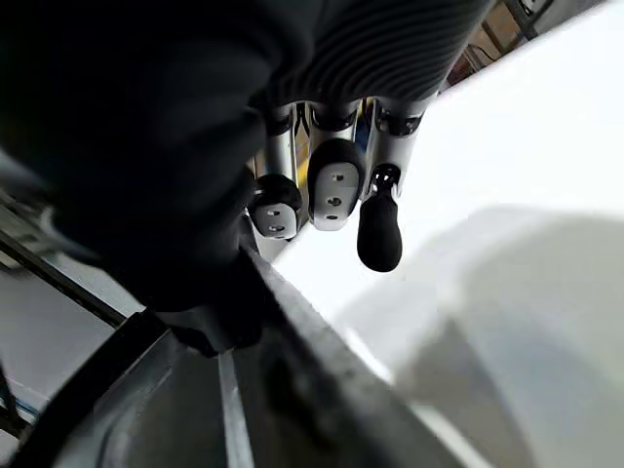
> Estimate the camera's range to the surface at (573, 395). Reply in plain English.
143 millimeters, roughly.
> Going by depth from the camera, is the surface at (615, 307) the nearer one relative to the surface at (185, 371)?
no
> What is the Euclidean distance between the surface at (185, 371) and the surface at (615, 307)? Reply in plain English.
205 millimeters or so.
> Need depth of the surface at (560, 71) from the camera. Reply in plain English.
It's 162 millimeters away.
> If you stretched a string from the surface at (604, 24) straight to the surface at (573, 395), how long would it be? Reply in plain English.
About 189 millimeters.
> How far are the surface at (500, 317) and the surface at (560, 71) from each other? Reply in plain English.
roughly 144 millimeters
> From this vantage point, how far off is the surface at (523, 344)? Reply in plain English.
About 166 millimeters.
